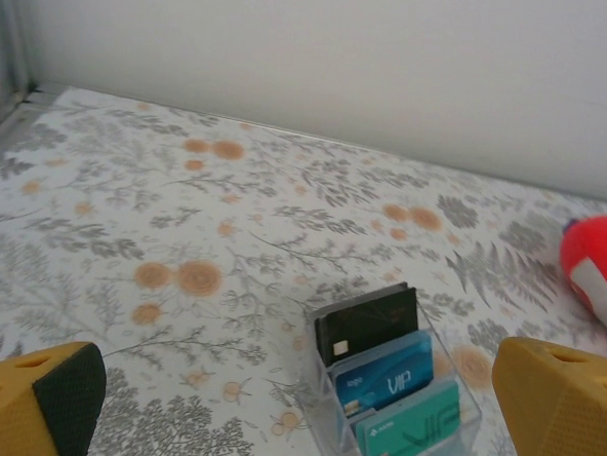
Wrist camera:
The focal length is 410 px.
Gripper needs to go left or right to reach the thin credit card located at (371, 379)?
For the thin credit card located at (371, 379), it's right.
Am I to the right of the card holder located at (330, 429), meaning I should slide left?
no
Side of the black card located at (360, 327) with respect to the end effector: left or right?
I'm going with right.
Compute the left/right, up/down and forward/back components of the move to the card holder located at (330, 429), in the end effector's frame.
The TCP reaches the card holder located at (330, 429) after a tool-frame translation of 1.0 inches right, 6.9 inches down and 4.3 inches forward.
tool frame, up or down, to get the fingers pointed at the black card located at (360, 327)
For pointing at the black card located at (360, 327), the required vertical shift in gripper coordinates is down.
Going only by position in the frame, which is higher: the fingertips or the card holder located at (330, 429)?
The fingertips are higher in the frame.
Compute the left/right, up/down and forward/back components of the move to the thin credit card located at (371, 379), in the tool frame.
Using the gripper's own axes, the move from the fingertips to the thin credit card located at (371, 379) is 2.1 inches right, 6.0 inches down and 5.2 inches forward.
